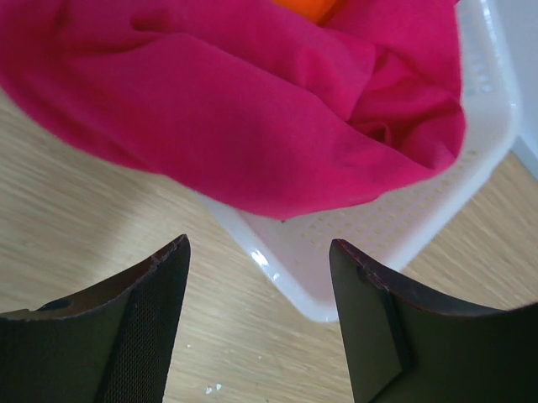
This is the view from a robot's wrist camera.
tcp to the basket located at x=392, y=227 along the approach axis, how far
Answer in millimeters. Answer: 81 mm
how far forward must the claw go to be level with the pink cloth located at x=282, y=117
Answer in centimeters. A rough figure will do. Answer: 6 cm
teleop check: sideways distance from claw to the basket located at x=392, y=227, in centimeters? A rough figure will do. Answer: 11 cm to the right
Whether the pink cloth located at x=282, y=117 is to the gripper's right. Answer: yes
